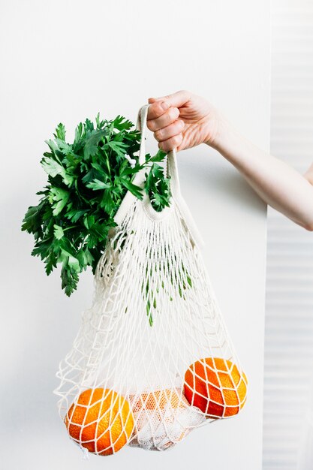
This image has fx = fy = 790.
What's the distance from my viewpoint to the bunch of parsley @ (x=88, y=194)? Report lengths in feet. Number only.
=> 3.5
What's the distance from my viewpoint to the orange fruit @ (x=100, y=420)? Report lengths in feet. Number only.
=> 3.3
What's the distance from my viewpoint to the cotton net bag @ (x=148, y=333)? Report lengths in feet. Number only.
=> 3.6
